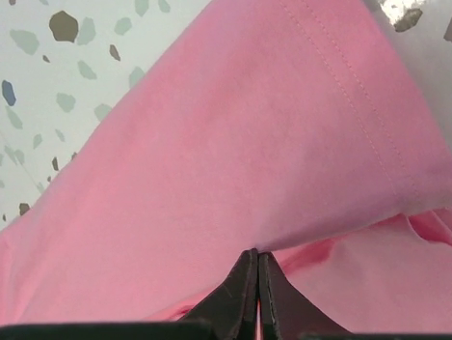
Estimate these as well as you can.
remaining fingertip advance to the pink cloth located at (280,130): 0.05 meters.
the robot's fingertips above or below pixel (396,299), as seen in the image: Above.
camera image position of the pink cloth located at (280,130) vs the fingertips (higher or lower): Higher.
